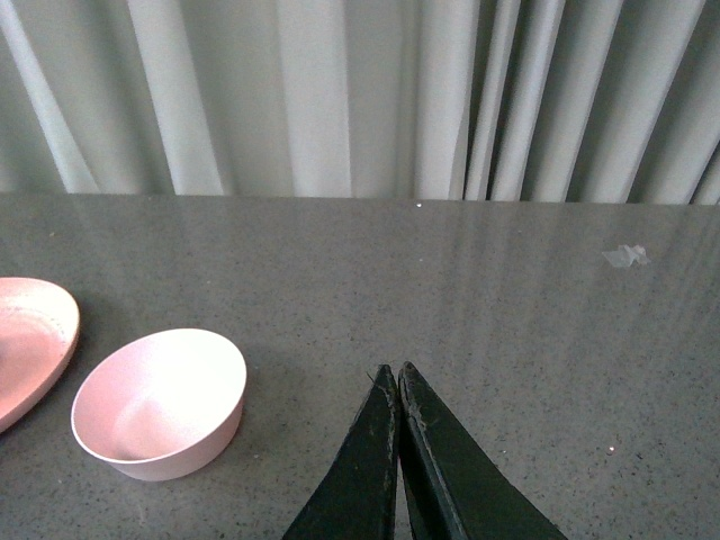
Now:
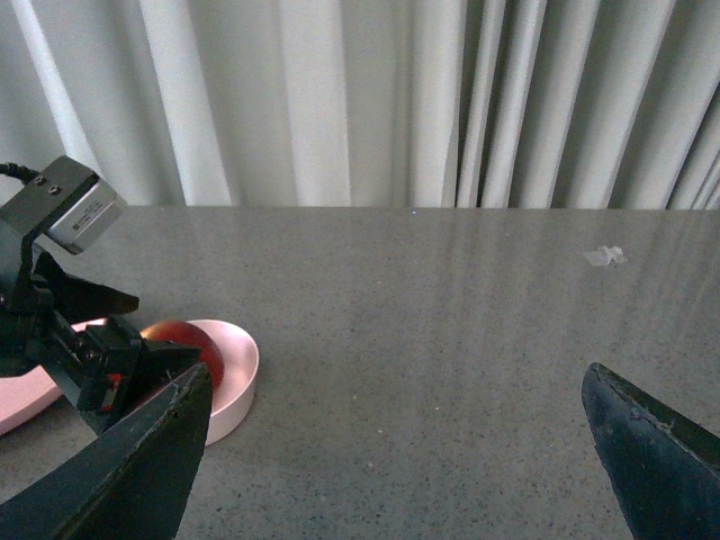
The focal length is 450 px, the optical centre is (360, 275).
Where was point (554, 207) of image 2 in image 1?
[569, 201]
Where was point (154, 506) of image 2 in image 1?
on the gripper
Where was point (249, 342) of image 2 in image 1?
[234, 353]
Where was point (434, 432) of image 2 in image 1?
hidden
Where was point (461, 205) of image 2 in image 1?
[470, 197]
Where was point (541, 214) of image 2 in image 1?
[556, 208]
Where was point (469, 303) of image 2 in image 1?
[480, 308]
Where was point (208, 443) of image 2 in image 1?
[187, 475]
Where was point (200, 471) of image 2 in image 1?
[178, 506]
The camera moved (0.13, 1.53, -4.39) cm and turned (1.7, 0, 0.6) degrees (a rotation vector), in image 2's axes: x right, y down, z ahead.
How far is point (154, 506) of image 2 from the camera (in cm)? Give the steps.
Same point in image 1: it moves with the camera, so can't triangulate
Estimated depth ≈ 7.7 cm
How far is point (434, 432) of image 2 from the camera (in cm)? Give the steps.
Same point in image 1: hidden, so can't triangulate
Estimated depth ≈ 35.6 cm
